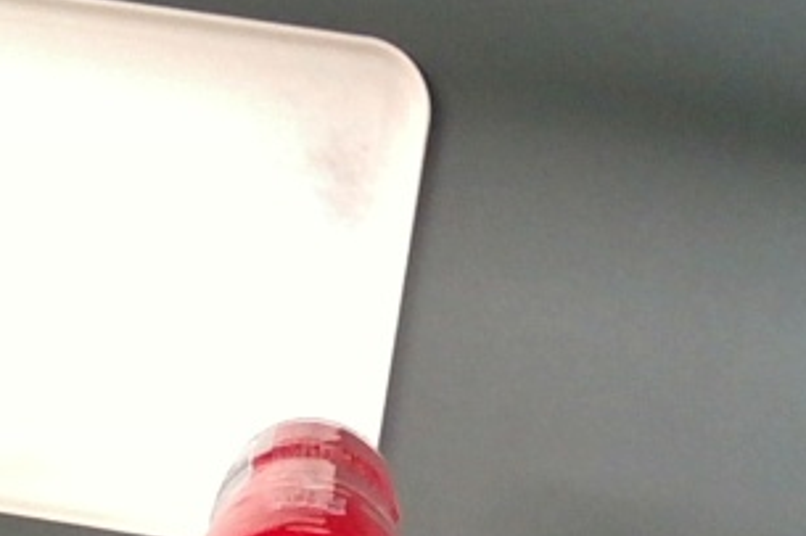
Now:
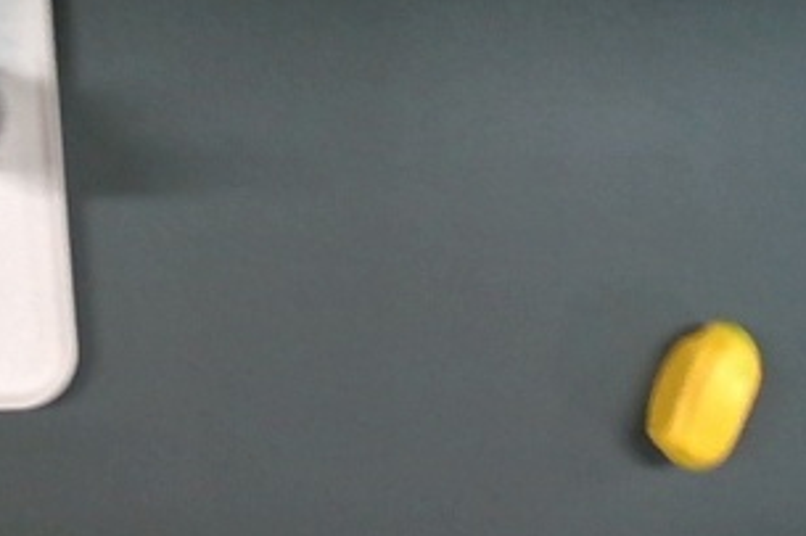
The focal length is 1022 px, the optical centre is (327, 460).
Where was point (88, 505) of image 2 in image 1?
out of view
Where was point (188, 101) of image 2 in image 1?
[531, 286]
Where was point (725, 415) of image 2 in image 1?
out of view
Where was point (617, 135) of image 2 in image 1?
out of view
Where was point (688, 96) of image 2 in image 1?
out of view
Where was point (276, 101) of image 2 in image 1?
[618, 300]
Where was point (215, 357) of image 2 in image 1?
out of view
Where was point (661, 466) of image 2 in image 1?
out of view
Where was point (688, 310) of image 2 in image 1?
out of view
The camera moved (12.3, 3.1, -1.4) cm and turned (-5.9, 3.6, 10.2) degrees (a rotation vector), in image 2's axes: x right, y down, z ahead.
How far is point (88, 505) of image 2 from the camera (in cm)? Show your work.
Same point in image 1: out of view, so can't triangulate
Estimated depth ~ 59.3 cm
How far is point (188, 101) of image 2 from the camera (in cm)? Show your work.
Same point in image 1: (531, 286)
Lens distortion: small
With the camera's turn undone = (531, 286) rotated by (5.9, -3.6, -10.2) degrees = (426, 150)
Shift in x = 426 - 188 = 238 px
Pixels from centre = 426 - 327 = 99 px
Depth = (focal length * move right - pixels from centre * move ahead) / shift = (1022 * 12.3 - 99 * (-1.4)) / 238 = (12570.6 - (-138.6)) / 238 = 12709.2 / 238 = 53.4 cm
